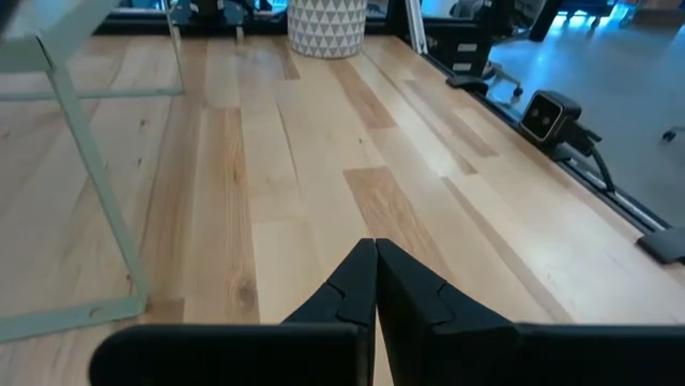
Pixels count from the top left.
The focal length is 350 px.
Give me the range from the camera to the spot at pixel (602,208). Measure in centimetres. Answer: 32cm
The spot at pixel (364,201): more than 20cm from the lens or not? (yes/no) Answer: yes
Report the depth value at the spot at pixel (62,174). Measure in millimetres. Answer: 297mm
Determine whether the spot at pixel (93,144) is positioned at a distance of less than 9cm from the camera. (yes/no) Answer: no
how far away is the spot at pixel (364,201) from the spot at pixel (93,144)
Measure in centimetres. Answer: 20cm
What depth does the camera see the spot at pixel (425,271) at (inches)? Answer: 3in
